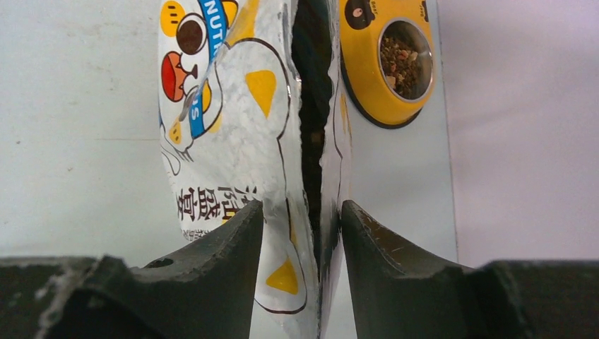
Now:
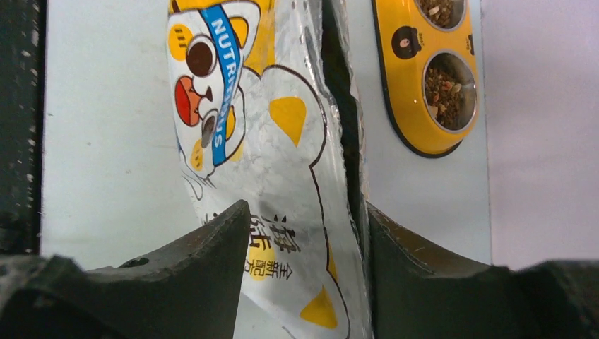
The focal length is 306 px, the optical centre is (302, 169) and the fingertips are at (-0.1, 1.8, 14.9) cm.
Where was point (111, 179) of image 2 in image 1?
[52, 179]
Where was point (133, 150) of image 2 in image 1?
[73, 146]
